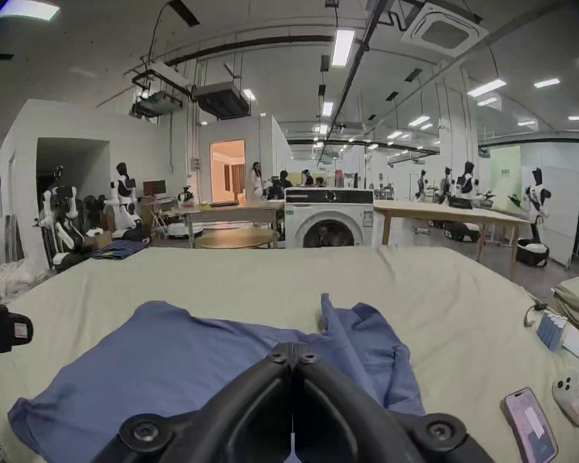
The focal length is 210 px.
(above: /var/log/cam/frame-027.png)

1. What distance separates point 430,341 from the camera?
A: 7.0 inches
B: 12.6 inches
B: 12.6 inches
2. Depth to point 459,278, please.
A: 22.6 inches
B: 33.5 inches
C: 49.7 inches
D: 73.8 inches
A: 22.6 inches
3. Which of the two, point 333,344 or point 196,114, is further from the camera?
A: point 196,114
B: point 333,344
A: point 196,114
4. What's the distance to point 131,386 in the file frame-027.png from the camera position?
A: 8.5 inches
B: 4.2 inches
A: 8.5 inches
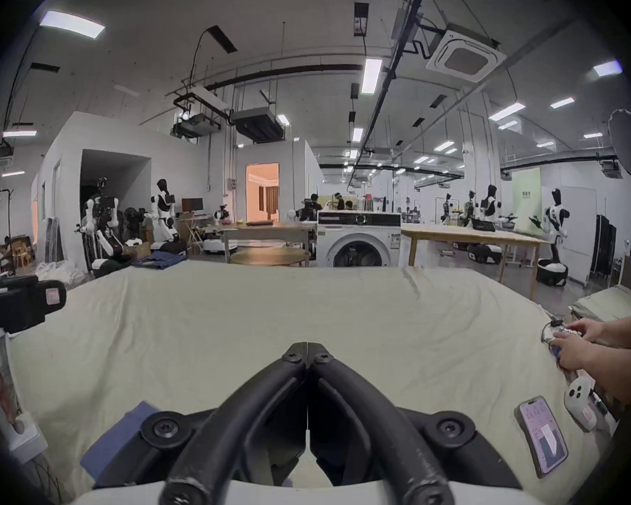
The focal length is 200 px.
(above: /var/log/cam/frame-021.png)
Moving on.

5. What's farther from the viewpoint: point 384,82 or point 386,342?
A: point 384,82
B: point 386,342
A: point 384,82
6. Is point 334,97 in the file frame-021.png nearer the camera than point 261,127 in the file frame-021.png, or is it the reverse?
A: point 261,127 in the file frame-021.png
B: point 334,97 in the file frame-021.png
A: point 261,127 in the file frame-021.png
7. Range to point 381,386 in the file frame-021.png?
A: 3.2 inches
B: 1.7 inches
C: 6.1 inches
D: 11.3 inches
D: 11.3 inches
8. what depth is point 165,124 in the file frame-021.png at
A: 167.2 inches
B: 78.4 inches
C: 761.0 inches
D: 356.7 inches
A: 167.2 inches
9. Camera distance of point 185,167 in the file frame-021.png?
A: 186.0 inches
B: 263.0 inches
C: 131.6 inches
A: 186.0 inches
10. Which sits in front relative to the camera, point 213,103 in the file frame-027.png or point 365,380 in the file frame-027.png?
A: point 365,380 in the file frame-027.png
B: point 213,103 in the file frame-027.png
A: point 365,380 in the file frame-027.png
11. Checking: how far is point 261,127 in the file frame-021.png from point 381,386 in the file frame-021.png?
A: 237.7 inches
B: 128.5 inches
A: 237.7 inches
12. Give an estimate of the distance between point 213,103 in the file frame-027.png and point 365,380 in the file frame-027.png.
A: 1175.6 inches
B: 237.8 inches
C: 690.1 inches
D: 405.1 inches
B: 237.8 inches
